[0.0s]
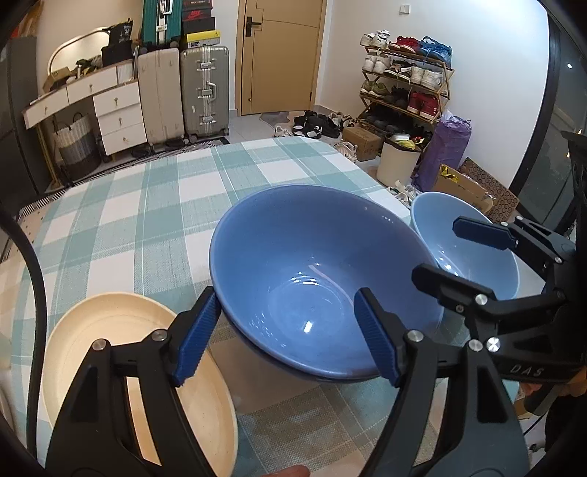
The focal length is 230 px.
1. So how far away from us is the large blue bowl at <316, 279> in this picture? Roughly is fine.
Roughly 9 inches.
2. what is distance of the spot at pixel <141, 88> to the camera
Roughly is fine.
Around 51 inches.
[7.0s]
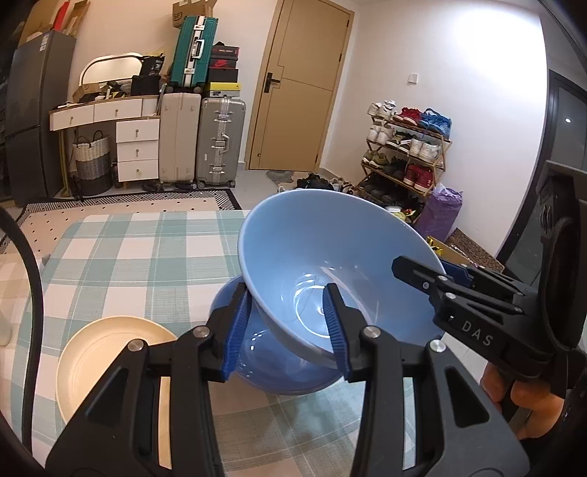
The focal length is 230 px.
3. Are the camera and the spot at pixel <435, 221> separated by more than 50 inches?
yes
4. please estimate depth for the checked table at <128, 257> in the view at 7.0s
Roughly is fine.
The checked table at <128, 257> in the view at 7.0s sits about 18 inches away.
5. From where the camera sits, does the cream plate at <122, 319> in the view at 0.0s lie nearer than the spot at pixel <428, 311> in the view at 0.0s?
no
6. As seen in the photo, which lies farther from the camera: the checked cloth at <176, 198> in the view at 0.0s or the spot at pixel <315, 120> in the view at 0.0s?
That would be the spot at pixel <315, 120> in the view at 0.0s.
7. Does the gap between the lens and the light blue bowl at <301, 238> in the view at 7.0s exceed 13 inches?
no
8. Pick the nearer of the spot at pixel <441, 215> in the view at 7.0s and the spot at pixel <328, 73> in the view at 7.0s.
The spot at pixel <441, 215> in the view at 7.0s is closest.
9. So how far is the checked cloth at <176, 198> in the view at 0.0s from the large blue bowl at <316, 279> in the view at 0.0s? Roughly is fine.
I get 12 inches.
